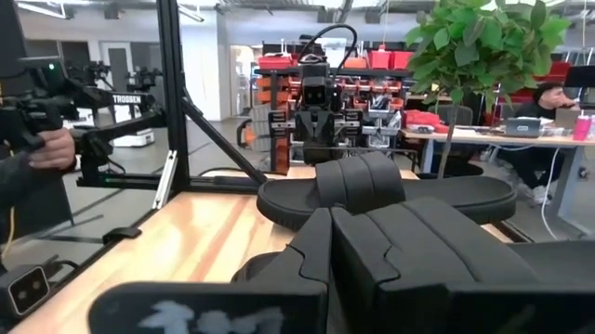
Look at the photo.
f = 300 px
- 3D dist the point at (435, 171) to the point at (15, 225): 2.86 m
- the point at (180, 228) z-depth: 0.56 m
- greater camera distance (the point at (555, 96), the point at (149, 55)): the point at (149, 55)
- spatial distance the point at (149, 55) to the point at (180, 228): 4.28 m
- the point at (445, 125) camera range: 2.19 m
- depth excess of the point at (15, 225) over the point at (199, 267): 1.27 m
